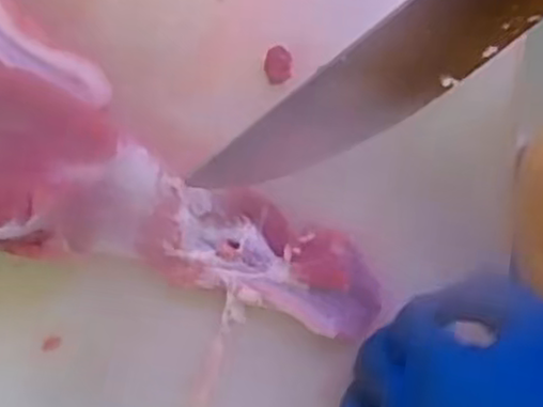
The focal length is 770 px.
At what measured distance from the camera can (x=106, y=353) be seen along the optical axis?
36.9cm

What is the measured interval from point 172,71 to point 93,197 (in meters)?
0.089

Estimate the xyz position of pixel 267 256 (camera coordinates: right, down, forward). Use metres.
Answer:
(-0.002, 0.026, 0.372)

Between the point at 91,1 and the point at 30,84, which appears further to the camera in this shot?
the point at 91,1

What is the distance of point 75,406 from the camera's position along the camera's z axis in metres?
0.360

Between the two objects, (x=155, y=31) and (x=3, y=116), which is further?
(x=155, y=31)

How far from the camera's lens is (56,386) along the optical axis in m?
0.361

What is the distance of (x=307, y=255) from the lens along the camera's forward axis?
0.368m

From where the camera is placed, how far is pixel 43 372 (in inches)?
14.22

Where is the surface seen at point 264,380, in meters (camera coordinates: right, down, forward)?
(-0.004, 0.085, 0.376)

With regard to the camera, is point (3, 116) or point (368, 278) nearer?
point (3, 116)

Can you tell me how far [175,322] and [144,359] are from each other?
2.3cm

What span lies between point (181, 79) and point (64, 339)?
14.1cm

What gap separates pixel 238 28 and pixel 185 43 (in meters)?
0.029

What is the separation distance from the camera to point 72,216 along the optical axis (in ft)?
1.095

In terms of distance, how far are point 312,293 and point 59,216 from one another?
0.407 ft

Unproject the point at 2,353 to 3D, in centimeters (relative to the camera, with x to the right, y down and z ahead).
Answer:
(-12.8, 7.1, 36.1)

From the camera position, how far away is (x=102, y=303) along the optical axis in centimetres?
37.3

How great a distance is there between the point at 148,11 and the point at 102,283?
143 millimetres

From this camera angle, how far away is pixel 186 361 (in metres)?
0.372

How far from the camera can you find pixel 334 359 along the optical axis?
0.378 m
